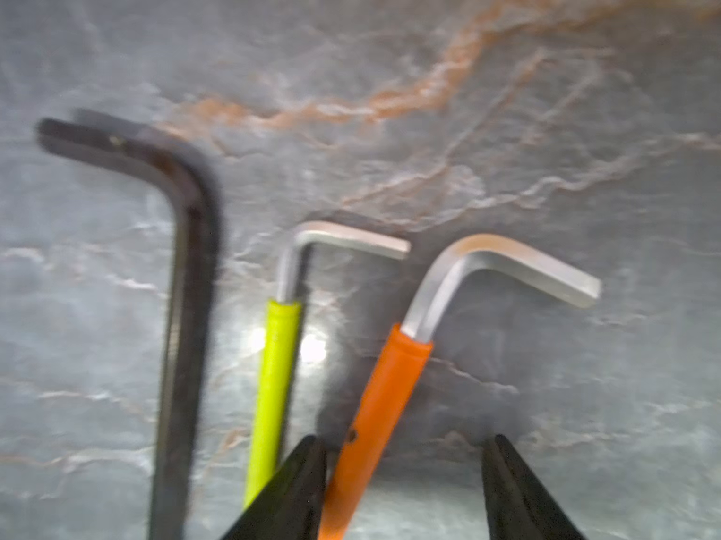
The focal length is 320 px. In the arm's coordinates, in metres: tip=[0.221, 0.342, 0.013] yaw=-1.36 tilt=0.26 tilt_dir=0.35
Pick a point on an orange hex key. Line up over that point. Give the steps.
Orange hex key: pixel (388, 392)
Spot straight below the gripper: (400, 454)
Error right in the image ≈ -0.003 m
Error up in the image ≈ 0.025 m
Image right, in the arm's axes = (cos(yaw), sin(yaw)) = (cos(-1.36), sin(-1.36)) = (0.209, -0.978)
Image up, in the arm's axes = (-sin(yaw), cos(yaw)) = (0.978, 0.209)
Move = error right × image right + error up × image up = -0.003 × (0.209, -0.978) + 0.025 × (0.978, 0.209) = (0.024, 0.008) m
New position = tip + move = (0.221, 0.342) + (0.024, 0.008) = (0.245, 0.350) m
Length of the move = √(0.024² + 0.008²) = 0.025 m
Lined up before the move (within 0.02 m)? 0.025 ≥ 0.02, so no
